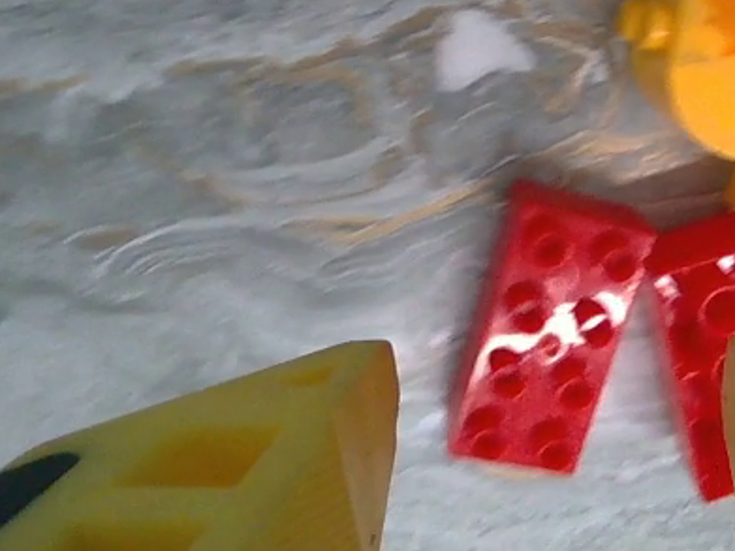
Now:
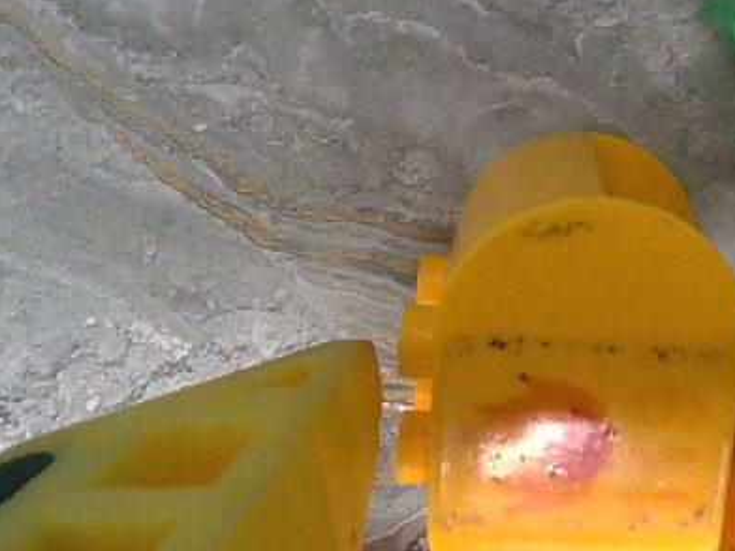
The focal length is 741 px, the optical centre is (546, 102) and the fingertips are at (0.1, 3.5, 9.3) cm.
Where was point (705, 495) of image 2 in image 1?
out of view
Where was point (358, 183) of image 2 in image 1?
out of view
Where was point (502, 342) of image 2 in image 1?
out of view
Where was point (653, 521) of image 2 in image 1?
out of view
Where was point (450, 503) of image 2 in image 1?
[687, 44]
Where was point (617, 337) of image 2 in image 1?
out of view
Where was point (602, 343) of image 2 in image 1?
out of view
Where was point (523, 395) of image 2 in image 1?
out of view
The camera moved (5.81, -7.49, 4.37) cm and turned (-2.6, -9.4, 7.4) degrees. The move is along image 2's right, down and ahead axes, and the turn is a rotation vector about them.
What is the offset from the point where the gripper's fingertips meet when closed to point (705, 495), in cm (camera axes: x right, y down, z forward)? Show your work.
Same point in image 1: out of view, so can't triangulate
Depth by eye ≈ 9.0 cm
Right of the camera = (x - centre x) · depth / focal length = (705 - 546) · 9.0 / 741 = 1.9 cm
Down from the camera = (y - centre y) · depth / focal length = (495 - 102) · 9.0 / 741 = 4.8 cm
Offset = (right, down, depth) - fingertips = (1.9, 4.8, 9.0) - (0.1, 3.5, 9.3) = (1.8, 1.3, -0.3) cm
Between the fingers? maybe
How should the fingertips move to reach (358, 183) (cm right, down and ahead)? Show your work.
Same point in image 1: out of view, so can't triangulate
Depth by eye ≈ 11.7 cm
Right of the camera = (x - centre x) · depth / focal length = (358 - 546) · 11.7 / 741 = -3.0 cm
Down from the camera = (y - centre y) · depth / focal length = (183 - 102) · 11.7 / 741 = 1.3 cm
Offset = (right, down, depth) - fingertips = (-3.0, 1.3, 11.7) - (0.1, 3.5, 9.3) = (-3.1, -2.2, 2.4) cm
Between the fingers? no
